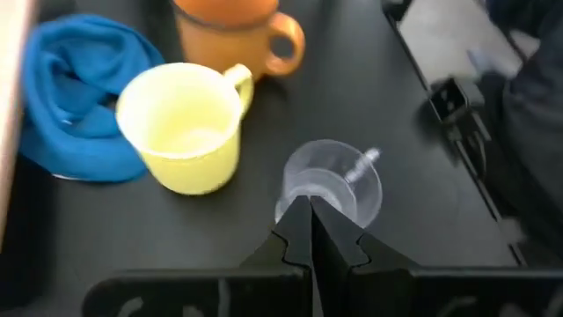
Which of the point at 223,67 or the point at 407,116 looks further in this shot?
the point at 407,116

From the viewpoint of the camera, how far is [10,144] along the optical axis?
231 millimetres

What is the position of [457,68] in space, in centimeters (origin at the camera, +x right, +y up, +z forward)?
(24.3, 13.0, 39.5)

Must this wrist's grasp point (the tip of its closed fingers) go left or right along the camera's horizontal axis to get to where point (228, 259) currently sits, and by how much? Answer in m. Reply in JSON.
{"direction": "left", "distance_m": 0.059}

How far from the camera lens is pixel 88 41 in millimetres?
312

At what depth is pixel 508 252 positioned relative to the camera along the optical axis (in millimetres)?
285

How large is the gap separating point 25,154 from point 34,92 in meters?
0.06

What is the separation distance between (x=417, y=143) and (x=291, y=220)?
0.30m

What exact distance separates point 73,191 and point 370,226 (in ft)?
0.92

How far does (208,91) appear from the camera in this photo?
0.24 m

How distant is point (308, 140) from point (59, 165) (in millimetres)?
239

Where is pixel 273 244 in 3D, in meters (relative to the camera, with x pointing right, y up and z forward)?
(-0.003, -0.020, 0.068)

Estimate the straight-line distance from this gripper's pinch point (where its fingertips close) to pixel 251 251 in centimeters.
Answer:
16.3

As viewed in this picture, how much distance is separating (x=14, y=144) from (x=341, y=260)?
297 mm

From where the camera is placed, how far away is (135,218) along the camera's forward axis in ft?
0.84

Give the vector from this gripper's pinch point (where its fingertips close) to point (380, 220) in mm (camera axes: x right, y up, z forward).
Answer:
(86, -40, 174)

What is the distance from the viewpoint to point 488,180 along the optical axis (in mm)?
321

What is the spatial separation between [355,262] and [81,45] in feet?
1.22

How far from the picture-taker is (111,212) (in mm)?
254

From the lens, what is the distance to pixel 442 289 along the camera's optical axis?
0.117 feet

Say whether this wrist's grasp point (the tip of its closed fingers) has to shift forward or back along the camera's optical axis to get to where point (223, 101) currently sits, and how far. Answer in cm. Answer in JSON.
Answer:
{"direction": "forward", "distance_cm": 12.1}

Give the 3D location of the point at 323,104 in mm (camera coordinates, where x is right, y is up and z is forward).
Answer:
(48, 68, 343)

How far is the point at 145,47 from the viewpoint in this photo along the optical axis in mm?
323

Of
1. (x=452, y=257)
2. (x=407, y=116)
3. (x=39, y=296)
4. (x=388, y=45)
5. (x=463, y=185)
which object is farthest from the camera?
(x=388, y=45)

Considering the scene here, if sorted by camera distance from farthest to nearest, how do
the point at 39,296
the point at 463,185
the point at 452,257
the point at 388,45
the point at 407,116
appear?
the point at 388,45
the point at 407,116
the point at 463,185
the point at 452,257
the point at 39,296

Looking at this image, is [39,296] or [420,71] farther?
[420,71]
